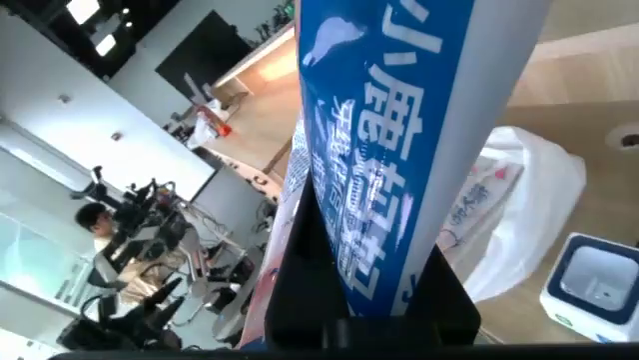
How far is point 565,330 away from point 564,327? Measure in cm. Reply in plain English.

Measured point to point, point 565,330 and point 564,327 are 0.4 centimetres apart.

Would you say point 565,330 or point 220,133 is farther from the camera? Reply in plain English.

Of point 565,330 and point 220,133, the one sitting further away is point 220,133.

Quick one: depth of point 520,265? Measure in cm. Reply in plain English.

The estimated depth of point 520,265 from the camera is 49.2 centimetres.

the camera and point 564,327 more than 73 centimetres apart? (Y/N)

N

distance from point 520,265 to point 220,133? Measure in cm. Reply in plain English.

Taking depth into account, point 520,265 and point 220,133 are 141.5 centimetres apart.

